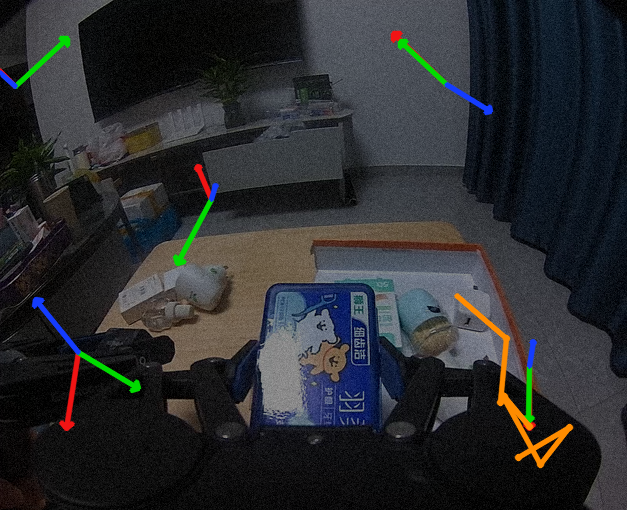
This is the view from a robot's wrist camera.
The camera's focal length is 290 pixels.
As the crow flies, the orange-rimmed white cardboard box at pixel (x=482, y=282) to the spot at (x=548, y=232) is thirty-seven inches.
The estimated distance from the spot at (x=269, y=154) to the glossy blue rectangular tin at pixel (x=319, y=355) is forty-five inches.
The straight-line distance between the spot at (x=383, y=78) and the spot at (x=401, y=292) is fifty-six inches.
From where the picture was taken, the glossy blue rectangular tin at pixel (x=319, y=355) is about five inches away.
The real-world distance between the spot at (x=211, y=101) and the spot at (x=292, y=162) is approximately twenty-seven inches.
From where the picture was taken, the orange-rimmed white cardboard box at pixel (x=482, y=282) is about thirteen inches away.
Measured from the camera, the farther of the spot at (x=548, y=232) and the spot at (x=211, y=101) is the spot at (x=211, y=101).
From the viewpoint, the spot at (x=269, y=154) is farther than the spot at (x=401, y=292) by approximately thirty inches.
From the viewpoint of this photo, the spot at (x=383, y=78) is forty-nine inches away.
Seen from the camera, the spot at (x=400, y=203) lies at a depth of fifty-three inches.
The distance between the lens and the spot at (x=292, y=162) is forty-five inches.
